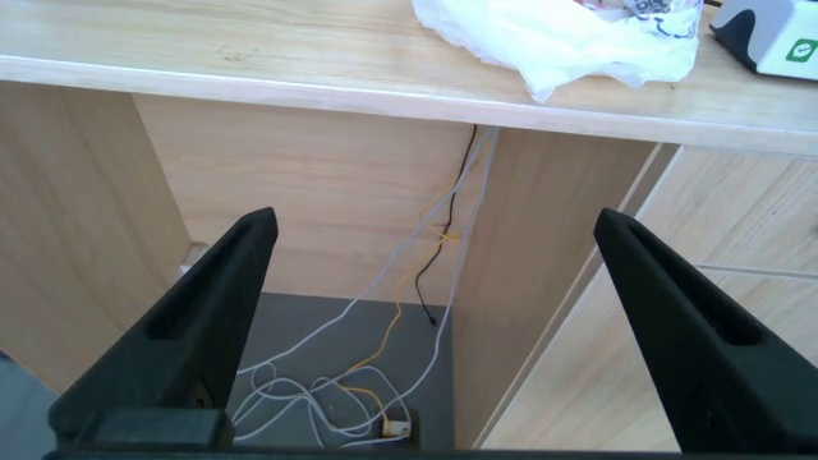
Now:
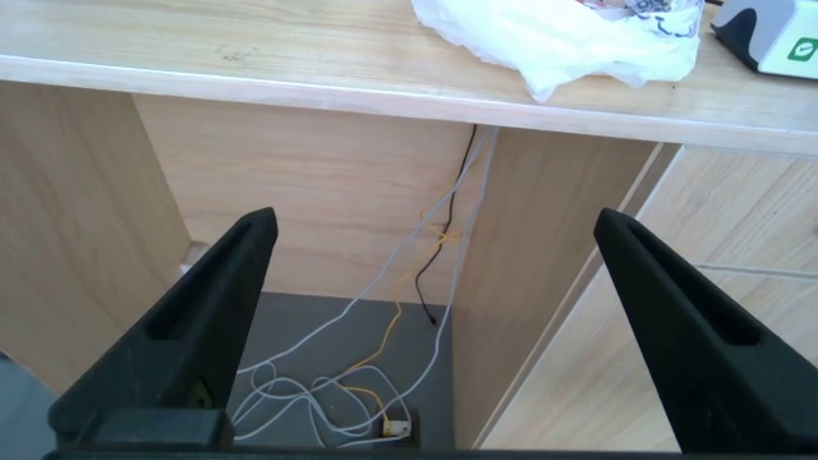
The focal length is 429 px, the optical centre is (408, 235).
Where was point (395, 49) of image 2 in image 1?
[395, 49]
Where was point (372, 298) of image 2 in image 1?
[372, 298]
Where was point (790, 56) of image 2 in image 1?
[788, 57]
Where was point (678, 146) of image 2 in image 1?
[676, 146]
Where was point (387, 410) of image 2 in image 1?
[387, 411]
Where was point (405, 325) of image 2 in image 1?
[405, 325]
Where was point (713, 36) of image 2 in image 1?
[712, 37]
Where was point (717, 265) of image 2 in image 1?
[717, 265]
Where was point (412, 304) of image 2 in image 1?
[412, 305]
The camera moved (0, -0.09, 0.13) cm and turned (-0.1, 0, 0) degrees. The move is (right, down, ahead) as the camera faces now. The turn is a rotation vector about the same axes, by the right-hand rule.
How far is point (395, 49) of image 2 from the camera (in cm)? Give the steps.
Same point in image 1: (395, 49)
Lens distortion: small
Without the rotation = (395, 49) rotated by (0.1, 0, 0) degrees = (395, 48)
Disparity in y = 48 − 49 = -1 px, too small to triangulate
Depth ≈ 34.4 cm
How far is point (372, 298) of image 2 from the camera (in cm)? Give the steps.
Same point in image 1: (372, 298)
Lens distortion: small
Without the rotation = (372, 298) rotated by (0.1, 0, 0) degrees = (372, 297)
Disparity in y = 297 − 298 = -1 px, too small to triangulate
Depth ≈ 130.1 cm
